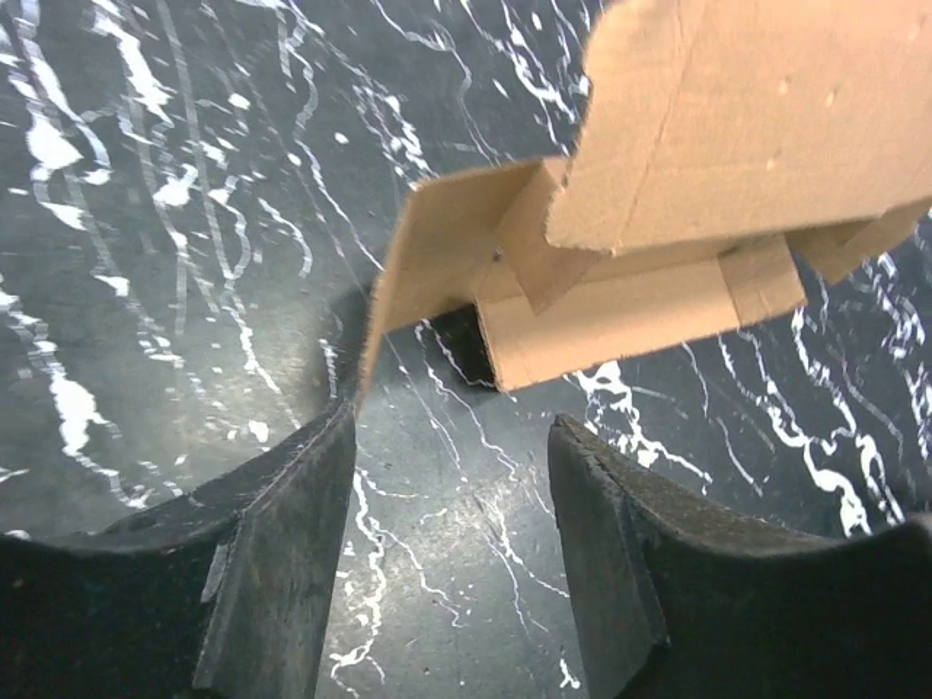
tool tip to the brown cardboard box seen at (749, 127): 137 millimeters.
